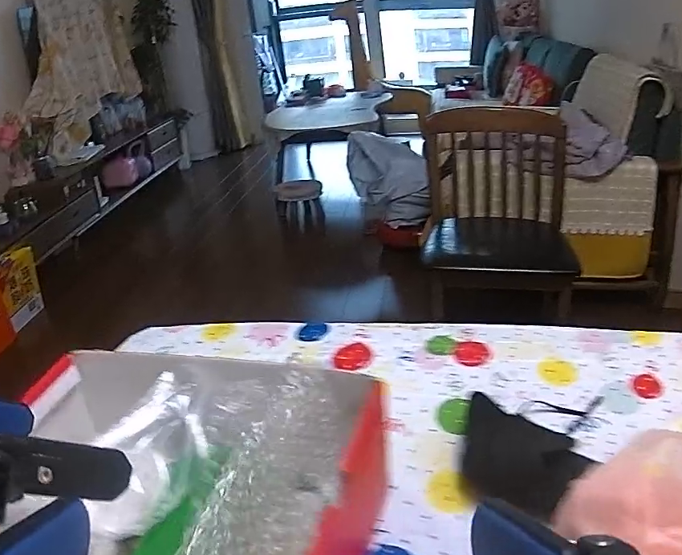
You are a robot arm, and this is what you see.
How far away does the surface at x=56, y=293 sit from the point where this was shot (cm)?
265.5 centimeters
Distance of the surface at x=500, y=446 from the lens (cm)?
42.9 centimeters
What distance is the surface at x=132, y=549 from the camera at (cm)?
36.2 centimeters
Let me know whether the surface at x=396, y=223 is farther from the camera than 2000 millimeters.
yep
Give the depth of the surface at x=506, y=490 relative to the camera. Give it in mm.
398 millimeters
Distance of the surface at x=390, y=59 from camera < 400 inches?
yep
